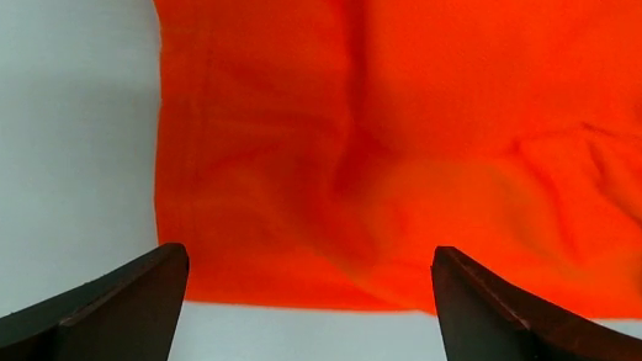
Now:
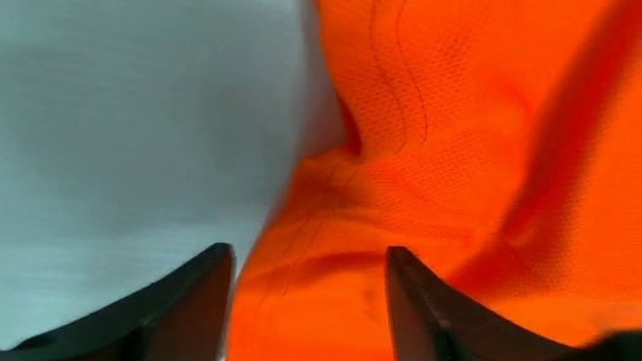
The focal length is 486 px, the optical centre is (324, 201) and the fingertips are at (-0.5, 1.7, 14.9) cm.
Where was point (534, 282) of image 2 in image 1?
[387, 156]
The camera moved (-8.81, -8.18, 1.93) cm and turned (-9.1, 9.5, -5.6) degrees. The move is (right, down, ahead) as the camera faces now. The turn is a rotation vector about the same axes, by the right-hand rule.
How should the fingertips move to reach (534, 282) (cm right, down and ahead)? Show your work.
Match in image 1: (387, 156)
Lens distortion: small
Corrected for the turn = (387, 156) rotated by (9.1, -9.5, 5.6) degrees = (315, 80)
Parallax in x = 315 - 534 = -219 px
Pixels from centre = 315 - 324 = -9 px
Depth = (focal length * move right - pixels from centre * move ahead) / parallax = (486 * (-8.81) - (-9) * 1.93) / (-219) = (-4281.66 - (-17.37)) / (-219) = -4264.29 / (-219) = 19.5 cm
Right of the camera = (x - centre x) * depth / focal length = (534 - 324) * 19.5 / 486 = 8.4 cm
Down from the camera = (y - centre y) * depth / focal length = (282 - 201) * 19.5 / 486 = 3.2 cm
From the fingertips = (right, down, depth) - fingertips = (8.4, 3.2, 19.5) - (-0.5, 1.7, 14.9) = (8.9, 1.5, 4.6) cm
If I closed now, would that point be between the fingertips? no
